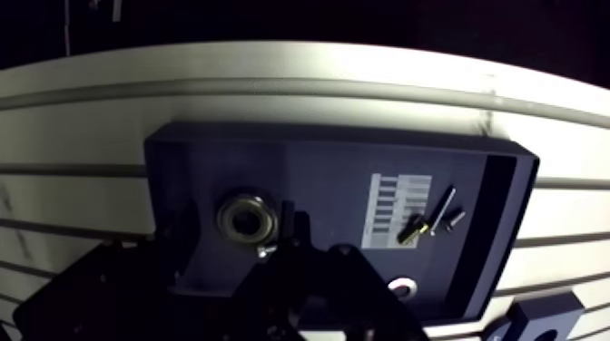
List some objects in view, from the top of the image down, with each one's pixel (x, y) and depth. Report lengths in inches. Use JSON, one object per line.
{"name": "dark blue tray", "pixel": [327, 172], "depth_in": 7.4}
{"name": "metal screw", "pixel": [451, 191], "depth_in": 7.5}
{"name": "metal screw", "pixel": [452, 219], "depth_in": 7.7}
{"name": "metal screw", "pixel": [263, 251], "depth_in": 7.9}
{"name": "dark blue block", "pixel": [553, 317], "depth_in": 8.8}

